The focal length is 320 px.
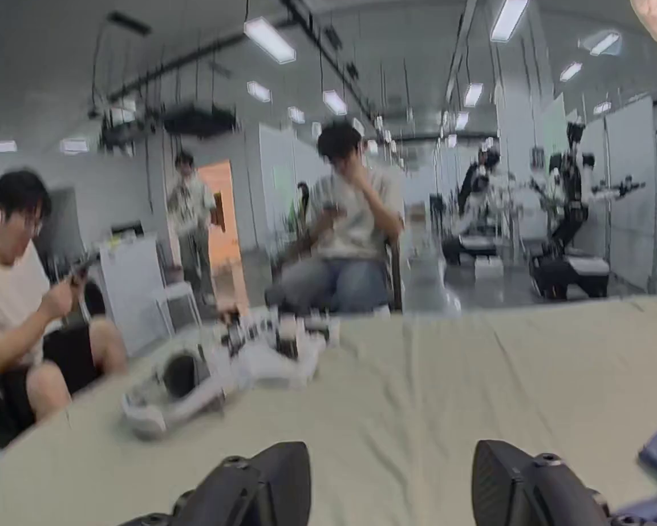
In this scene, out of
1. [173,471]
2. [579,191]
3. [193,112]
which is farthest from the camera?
[193,112]

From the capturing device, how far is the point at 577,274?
6.679 ft

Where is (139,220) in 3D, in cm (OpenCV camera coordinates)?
(-450.6, -109.8, 694.9)

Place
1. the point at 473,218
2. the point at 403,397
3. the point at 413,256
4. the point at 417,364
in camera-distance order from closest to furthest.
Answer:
the point at 403,397 → the point at 417,364 → the point at 473,218 → the point at 413,256

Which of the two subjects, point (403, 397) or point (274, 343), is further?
point (274, 343)

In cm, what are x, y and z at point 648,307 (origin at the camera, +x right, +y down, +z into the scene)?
(103.0, 11.3, 68.7)

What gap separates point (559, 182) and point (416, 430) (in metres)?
2.836

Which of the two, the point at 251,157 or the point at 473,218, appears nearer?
the point at 473,218

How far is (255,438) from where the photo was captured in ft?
1.613

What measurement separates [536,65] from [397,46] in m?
3.007

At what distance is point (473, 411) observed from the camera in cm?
46.6

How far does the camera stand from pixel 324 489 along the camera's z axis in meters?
0.360

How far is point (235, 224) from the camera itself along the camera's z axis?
24.432 feet

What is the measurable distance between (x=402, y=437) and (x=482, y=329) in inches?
19.22

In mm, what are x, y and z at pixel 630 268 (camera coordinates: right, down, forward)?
(2845, -43, 2159)

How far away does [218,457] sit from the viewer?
17.73 inches

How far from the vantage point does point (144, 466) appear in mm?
429

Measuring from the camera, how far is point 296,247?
1.707 metres

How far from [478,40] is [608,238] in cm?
501.5

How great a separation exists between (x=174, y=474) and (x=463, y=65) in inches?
308.98

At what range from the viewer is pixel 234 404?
0.609 metres

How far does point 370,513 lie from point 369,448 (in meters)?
0.125

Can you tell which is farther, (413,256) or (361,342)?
(413,256)
